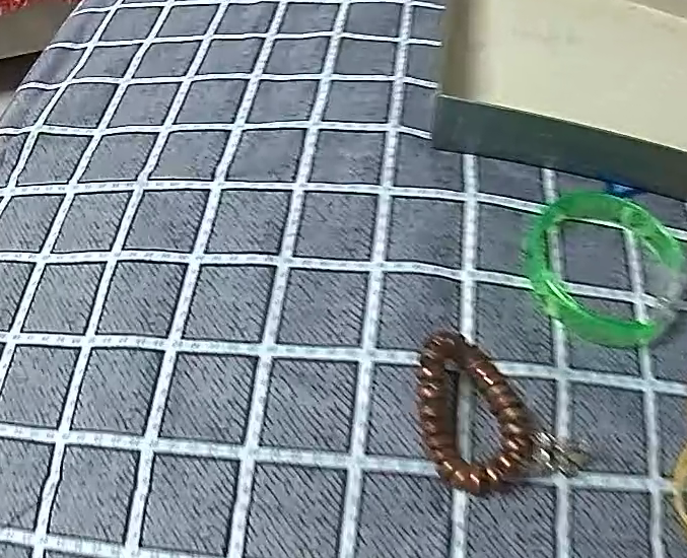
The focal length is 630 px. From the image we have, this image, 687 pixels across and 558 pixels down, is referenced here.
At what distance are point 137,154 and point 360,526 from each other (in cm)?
21.7

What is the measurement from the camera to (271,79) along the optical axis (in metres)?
0.342

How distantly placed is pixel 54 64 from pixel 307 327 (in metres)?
0.266

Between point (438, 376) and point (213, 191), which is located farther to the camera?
point (213, 191)

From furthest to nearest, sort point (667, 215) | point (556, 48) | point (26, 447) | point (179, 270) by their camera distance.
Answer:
point (556, 48) > point (667, 215) > point (179, 270) > point (26, 447)

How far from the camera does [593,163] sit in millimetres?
298

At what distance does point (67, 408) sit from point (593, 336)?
0.219 metres

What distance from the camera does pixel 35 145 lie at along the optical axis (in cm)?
31.9

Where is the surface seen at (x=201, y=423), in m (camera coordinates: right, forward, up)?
(-0.055, 0.230, -0.053)

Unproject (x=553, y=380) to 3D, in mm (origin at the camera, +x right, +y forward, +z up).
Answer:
(84, 238, -39)

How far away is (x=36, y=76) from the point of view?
35.9 cm

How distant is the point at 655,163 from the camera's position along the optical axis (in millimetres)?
292

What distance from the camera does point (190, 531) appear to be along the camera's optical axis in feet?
0.678

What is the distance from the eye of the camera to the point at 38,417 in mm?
232

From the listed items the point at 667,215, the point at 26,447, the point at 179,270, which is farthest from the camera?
the point at 667,215

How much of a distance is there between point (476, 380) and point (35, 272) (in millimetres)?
205

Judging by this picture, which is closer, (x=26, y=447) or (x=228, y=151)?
(x=26, y=447)

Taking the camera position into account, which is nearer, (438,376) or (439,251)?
(438,376)

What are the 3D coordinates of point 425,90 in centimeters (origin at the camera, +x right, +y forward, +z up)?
(4.3, 33.5, 10.6)

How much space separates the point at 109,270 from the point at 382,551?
0.170m

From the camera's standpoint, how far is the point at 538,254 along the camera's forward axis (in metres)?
0.265

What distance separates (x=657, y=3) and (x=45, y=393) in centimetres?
47.9

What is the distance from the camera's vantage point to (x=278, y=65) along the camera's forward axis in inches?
13.75
